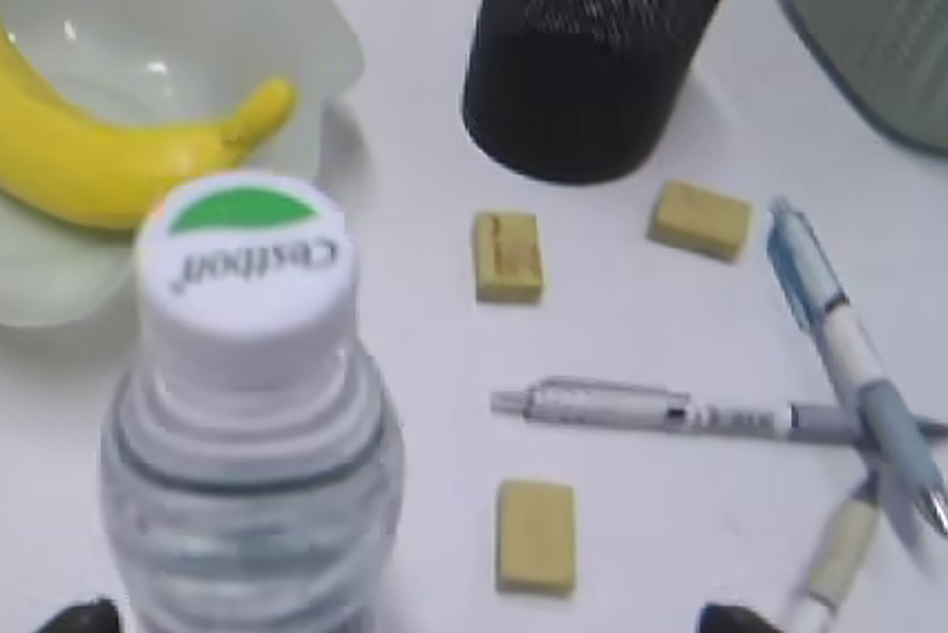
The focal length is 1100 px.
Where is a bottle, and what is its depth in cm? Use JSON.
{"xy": [253, 455], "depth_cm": 16.1}
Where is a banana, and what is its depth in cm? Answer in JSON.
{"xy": [90, 171], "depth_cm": 33.4}
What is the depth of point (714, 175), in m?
0.40
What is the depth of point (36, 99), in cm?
34.3
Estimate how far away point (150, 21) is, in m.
0.40
